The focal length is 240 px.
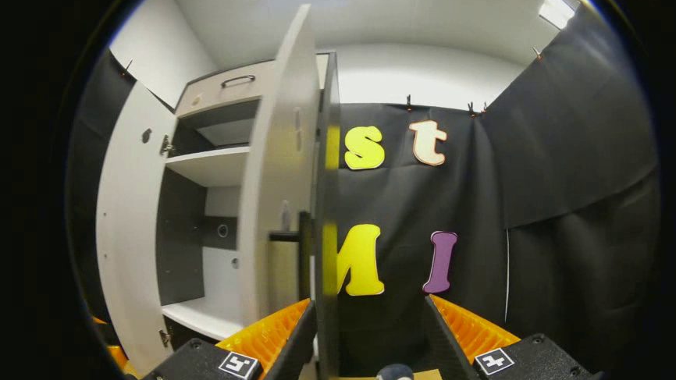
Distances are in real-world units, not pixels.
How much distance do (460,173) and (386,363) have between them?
1.007 m

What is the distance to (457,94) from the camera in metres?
1.166

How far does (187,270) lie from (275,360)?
0.810 meters

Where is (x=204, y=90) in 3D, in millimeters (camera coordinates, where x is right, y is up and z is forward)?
(-432, 377, 573)

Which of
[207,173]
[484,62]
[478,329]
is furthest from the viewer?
[484,62]

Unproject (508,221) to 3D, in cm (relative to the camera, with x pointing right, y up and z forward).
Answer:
(75.2, -13.6, 83.5)

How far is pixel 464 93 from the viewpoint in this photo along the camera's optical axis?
46.07 inches

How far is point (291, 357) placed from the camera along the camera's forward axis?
0.082m

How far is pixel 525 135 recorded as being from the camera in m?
0.754

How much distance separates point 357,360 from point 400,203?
0.776 metres

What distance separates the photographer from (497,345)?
2.50 inches

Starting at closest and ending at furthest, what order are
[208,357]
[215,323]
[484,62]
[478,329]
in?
1. [208,357]
2. [478,329]
3. [215,323]
4. [484,62]

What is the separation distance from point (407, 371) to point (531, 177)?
0.925 meters

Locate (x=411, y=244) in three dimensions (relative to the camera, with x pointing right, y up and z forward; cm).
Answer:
(28.6, -23.7, 86.8)

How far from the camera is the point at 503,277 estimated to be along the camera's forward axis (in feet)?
2.545

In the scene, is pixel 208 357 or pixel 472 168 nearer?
pixel 208 357

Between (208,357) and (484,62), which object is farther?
(484,62)

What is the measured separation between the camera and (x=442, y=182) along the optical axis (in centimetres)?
94.8

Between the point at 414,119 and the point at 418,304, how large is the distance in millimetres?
952

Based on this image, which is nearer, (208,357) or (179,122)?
(208,357)

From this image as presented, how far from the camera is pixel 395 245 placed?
0.872m

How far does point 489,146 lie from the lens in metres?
0.980

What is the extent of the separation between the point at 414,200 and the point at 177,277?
0.955 metres
